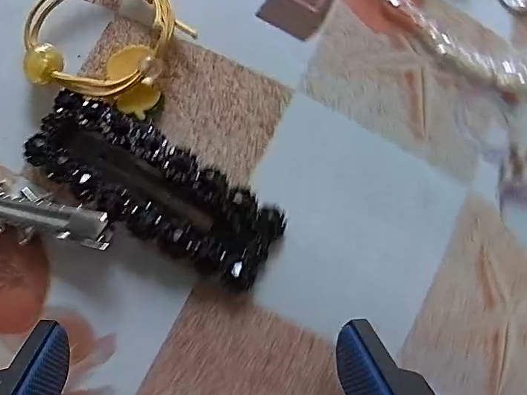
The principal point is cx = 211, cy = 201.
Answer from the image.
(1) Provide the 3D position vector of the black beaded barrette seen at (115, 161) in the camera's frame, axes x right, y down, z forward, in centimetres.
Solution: [-2.5, -1.4, 13.1]
